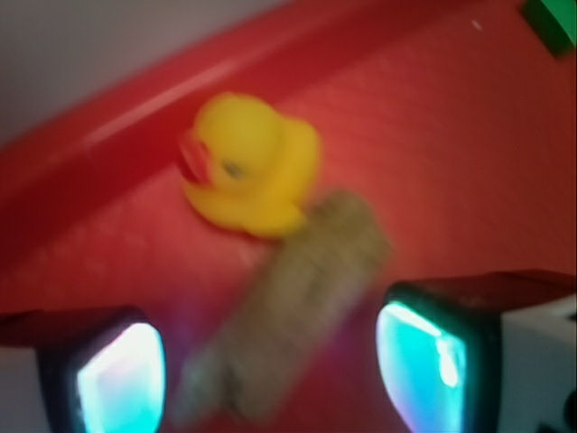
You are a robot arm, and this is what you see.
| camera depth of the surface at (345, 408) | 0.078 m |
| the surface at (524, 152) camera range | 0.101 m |
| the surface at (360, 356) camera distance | 0.081 m |
